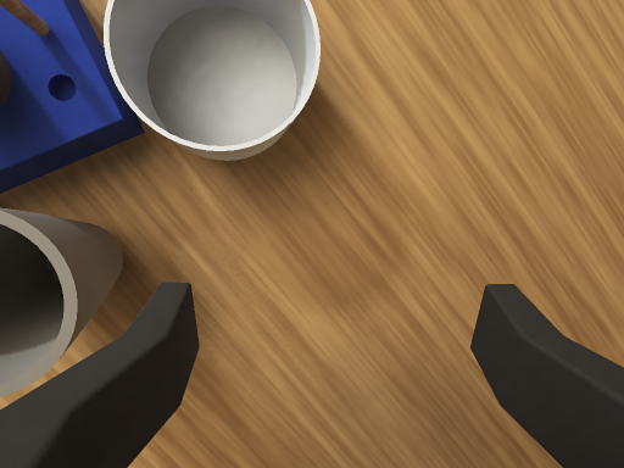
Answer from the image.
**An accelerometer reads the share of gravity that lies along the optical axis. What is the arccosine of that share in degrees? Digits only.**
10

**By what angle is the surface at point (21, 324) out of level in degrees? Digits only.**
83

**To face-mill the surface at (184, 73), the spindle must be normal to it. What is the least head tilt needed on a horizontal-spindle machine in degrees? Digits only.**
90

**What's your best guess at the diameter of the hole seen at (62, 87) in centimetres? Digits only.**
1.0

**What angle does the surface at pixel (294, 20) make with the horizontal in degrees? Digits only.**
89

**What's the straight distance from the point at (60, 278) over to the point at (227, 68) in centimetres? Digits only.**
12.8

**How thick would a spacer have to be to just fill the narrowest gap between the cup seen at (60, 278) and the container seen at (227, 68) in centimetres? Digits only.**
4.6

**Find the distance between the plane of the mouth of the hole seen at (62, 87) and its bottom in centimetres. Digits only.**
0.6

